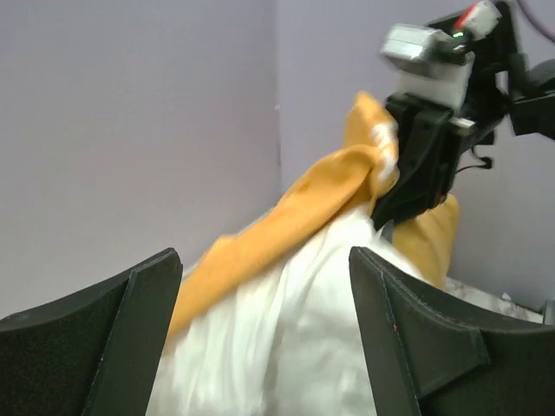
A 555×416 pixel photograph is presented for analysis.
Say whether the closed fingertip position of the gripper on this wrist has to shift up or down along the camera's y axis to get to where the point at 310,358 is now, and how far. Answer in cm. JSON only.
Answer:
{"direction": "down", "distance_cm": 8.2}

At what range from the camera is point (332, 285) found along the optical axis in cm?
23.1

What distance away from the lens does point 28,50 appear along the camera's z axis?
1.514 feet

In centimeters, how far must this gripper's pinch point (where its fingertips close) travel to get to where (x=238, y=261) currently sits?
13.8

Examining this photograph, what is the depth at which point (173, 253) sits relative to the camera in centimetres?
14.2

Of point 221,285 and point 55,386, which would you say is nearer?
point 55,386

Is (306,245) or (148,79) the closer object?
(306,245)

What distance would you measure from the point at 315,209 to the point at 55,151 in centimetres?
47.2

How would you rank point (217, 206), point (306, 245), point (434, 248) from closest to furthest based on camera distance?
point (306, 245) < point (434, 248) < point (217, 206)

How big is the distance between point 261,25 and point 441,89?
65.5 centimetres

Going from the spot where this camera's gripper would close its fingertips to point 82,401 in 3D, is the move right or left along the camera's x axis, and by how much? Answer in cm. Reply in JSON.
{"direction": "left", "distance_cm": 3.8}

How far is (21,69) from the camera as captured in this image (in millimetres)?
463

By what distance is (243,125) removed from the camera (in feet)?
2.85

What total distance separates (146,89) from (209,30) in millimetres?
190

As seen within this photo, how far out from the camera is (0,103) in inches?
18.03

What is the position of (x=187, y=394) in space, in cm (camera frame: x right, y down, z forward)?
(-7.0, 13.7, 25.3)

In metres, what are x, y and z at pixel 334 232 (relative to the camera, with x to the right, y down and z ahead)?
(0.041, 0.015, 0.260)

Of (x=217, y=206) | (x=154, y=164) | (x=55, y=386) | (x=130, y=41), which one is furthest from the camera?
(x=217, y=206)

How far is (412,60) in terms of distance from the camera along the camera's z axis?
0.25 metres

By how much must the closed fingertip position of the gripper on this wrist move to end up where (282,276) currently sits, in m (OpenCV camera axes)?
(0.008, 0.031, 0.110)

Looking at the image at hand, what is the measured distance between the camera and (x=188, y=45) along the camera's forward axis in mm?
661

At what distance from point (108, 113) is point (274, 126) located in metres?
0.49

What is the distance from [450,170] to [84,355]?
1.001 feet

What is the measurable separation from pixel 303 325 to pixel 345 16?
2.327ft

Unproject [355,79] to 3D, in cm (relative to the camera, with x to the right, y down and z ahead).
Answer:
(17.2, -30.6, 77.6)

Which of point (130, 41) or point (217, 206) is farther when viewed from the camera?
point (217, 206)

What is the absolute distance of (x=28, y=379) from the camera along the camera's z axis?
6.0 centimetres
